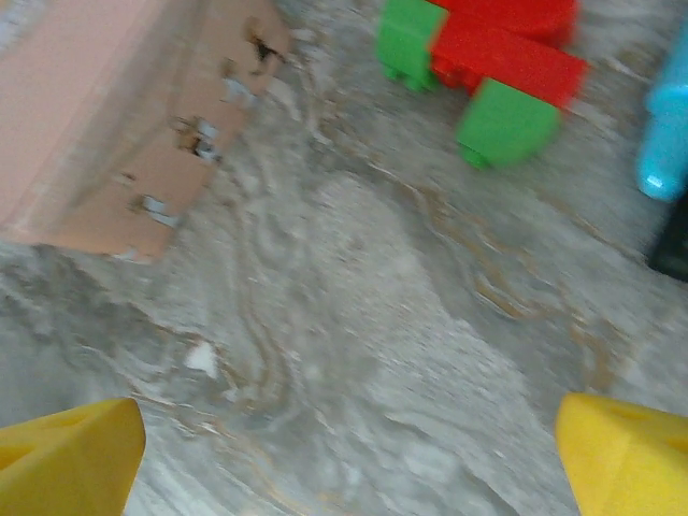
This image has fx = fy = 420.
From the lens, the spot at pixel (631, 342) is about 6.8 inches away.
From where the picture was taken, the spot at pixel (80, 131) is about 7.1 inches away.
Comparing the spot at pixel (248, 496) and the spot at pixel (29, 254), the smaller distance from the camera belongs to the spot at pixel (248, 496).
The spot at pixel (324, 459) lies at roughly 8.1 inches from the camera.
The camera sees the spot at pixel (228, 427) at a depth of 8.9 inches.
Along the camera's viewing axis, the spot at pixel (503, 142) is 7.0 inches out.
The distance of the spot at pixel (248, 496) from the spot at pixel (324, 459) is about 1.8 inches.
